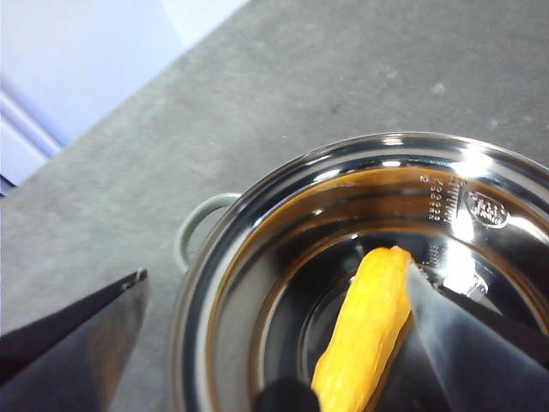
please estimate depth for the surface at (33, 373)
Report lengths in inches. 3.0
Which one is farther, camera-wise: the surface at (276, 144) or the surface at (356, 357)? surface at (276, 144)
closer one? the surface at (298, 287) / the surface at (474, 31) surface at (298, 287)
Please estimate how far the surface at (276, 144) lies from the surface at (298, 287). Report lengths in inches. 9.1
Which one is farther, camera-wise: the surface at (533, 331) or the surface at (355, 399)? surface at (355, 399)
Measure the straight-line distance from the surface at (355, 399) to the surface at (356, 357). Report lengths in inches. 0.9
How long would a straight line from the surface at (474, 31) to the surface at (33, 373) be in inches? 22.7
